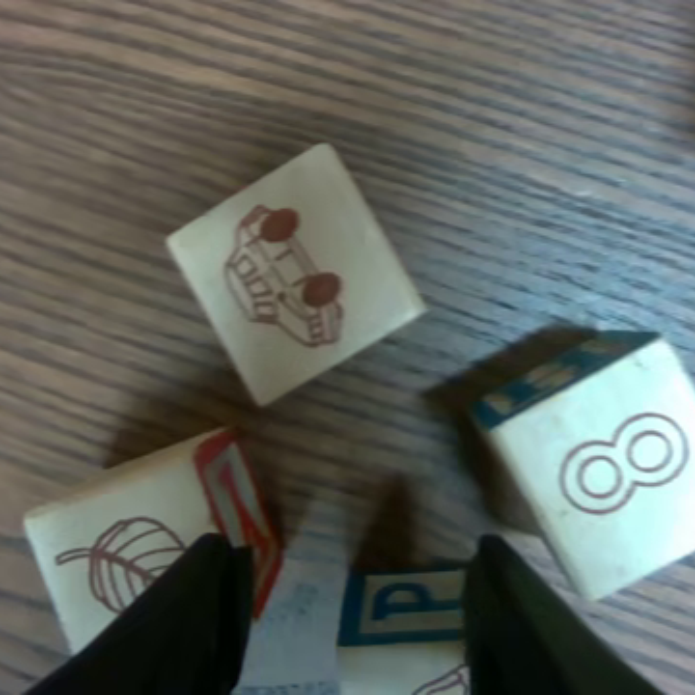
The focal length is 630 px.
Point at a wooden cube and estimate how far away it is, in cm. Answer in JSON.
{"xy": [284, 257], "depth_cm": 9.6}
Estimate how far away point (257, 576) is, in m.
0.111
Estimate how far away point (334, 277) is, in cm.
9.5
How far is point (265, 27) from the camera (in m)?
0.126
